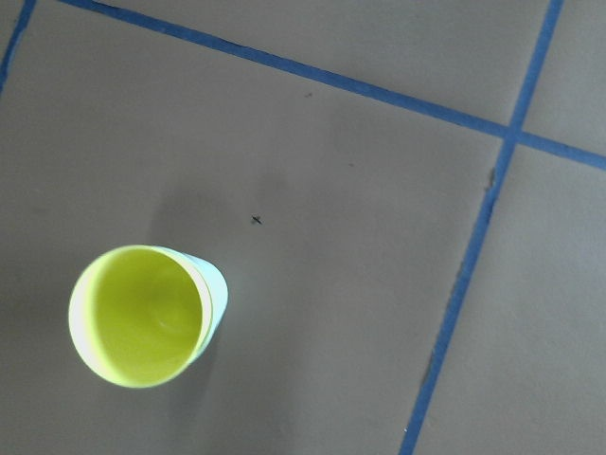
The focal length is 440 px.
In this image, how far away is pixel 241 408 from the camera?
33.8 cm

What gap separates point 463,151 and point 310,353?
7.70 inches

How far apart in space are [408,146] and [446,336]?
0.487 ft

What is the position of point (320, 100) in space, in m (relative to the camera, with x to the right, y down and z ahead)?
(0.013, -0.099, 0.343)

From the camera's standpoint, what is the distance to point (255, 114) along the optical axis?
13.54 inches

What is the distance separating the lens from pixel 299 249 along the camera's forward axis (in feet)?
1.11

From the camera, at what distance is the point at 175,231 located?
343 millimetres

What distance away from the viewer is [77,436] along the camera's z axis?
34.1cm

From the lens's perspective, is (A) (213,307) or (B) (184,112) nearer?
(A) (213,307)

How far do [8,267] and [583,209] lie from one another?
451 mm

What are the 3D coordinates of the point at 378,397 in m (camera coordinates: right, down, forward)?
(0.057, 0.131, 0.335)

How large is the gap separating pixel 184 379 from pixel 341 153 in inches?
8.43

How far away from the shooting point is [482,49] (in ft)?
1.12

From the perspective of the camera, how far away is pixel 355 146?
34.1 cm

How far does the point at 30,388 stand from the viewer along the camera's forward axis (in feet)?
1.12

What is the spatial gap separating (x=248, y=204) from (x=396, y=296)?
135 mm

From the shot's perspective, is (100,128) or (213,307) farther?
(100,128)

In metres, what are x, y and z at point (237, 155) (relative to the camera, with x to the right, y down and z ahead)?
(-0.053, -0.055, 0.343)

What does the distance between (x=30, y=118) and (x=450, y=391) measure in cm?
39.3

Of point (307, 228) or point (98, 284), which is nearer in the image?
point (98, 284)

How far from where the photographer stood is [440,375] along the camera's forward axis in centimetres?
33.4
